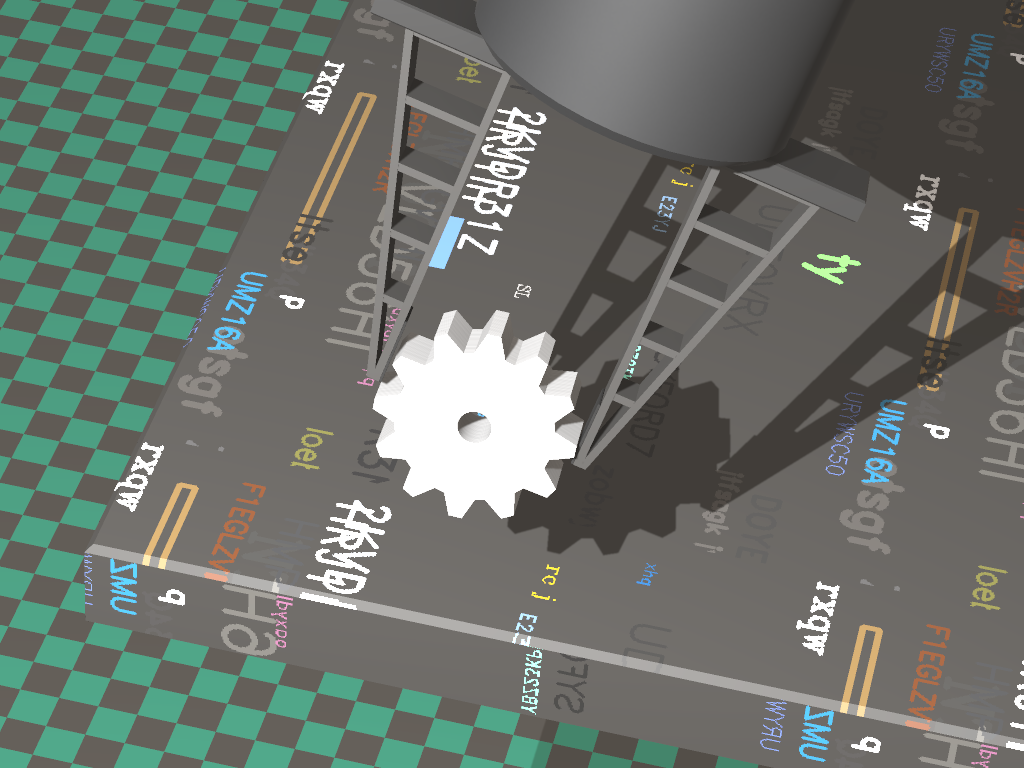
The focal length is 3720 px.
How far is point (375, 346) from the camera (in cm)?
91.7
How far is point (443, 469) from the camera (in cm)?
92.6
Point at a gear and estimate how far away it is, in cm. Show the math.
Location: (491, 388)
Edges: (395, 371), (565, 458)
Span in the image = sqrt((565 - 395)**2 + (458 - 371)**2) = 191 px
True span ~ 4.7 cm
Depth = focal length * true span / span in the image = 3720 * 4.7 / 191 = 91.5 cm
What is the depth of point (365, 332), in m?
1.09
